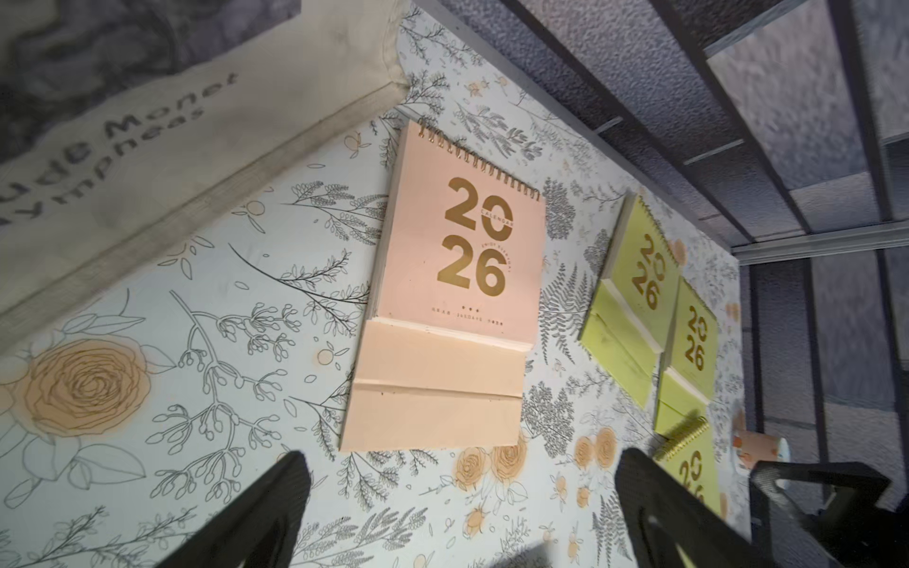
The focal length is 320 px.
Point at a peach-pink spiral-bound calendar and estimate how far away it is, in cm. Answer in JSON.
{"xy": [450, 330], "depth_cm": 23.7}
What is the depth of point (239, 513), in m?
0.07
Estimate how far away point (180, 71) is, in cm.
9.8
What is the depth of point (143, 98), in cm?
9.8
